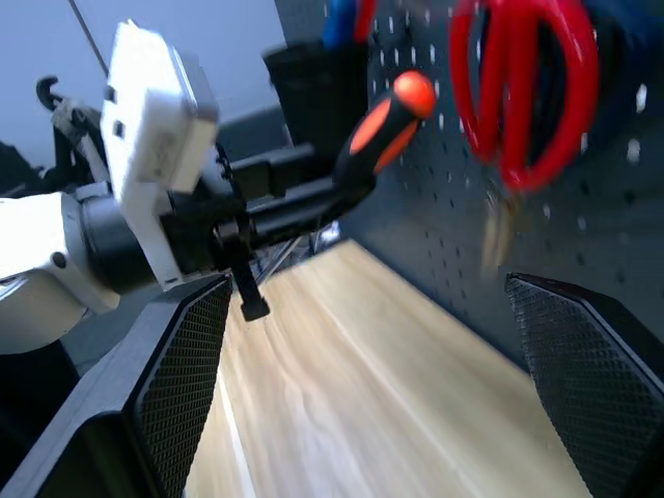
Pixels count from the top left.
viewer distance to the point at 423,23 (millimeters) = 270
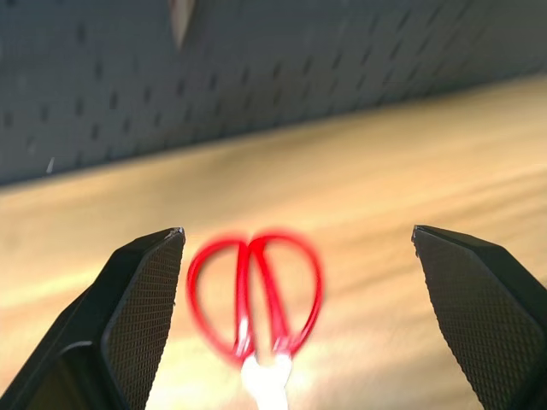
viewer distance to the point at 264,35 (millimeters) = 215
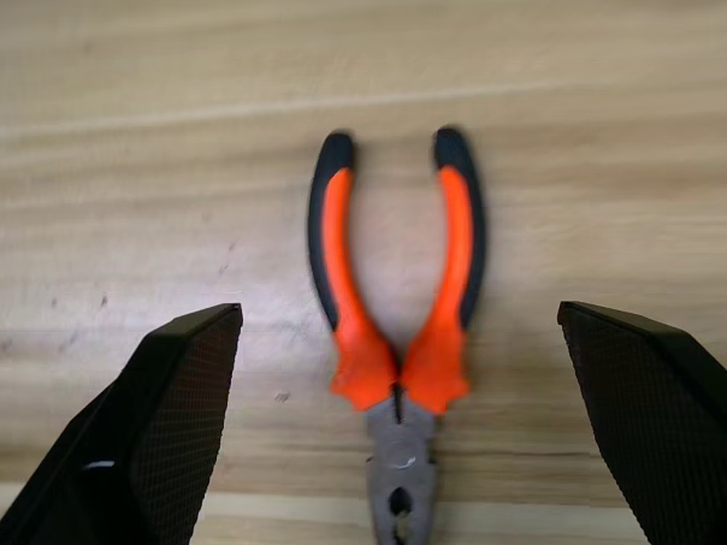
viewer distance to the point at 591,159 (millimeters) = 162
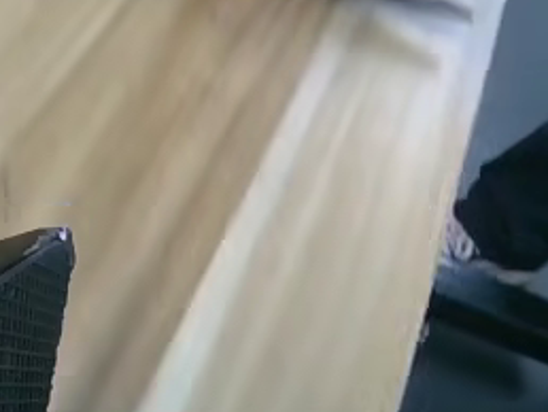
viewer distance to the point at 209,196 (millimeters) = 206
